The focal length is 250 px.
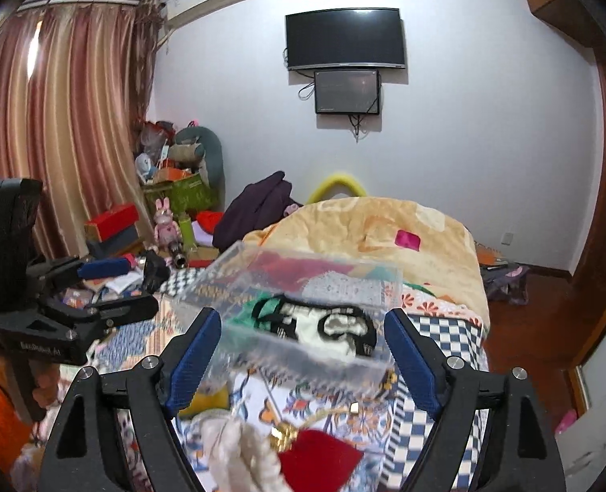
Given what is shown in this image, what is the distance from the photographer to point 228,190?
189.5 centimetres

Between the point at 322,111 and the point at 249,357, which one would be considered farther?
the point at 322,111

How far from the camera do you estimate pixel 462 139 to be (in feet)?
3.924

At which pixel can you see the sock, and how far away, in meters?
[340,327], 0.285 meters

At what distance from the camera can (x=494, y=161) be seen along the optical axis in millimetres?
1166

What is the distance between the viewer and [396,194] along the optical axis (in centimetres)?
151.7

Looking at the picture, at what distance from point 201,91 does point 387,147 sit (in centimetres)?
146.1

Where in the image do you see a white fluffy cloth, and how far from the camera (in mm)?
(244, 456), 128 mm

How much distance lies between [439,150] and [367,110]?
0.507 meters

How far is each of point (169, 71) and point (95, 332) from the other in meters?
2.372

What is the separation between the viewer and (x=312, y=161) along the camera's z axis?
159.8cm

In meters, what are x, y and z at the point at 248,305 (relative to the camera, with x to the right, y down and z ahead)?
(-0.074, 0.081, 0.324)

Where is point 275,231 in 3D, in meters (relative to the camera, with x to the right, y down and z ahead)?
(-0.097, -0.051, 0.868)

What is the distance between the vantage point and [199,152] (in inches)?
63.55

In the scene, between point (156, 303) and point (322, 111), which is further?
point (322, 111)

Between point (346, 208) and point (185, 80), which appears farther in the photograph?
point (185, 80)

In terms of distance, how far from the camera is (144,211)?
1.595 m

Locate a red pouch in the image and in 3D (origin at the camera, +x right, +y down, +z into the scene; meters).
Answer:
(319, 460), at (0.015, 0.188, 0.157)

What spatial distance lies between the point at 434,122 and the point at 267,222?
1.176 meters

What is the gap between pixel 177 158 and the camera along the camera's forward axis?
164.3cm
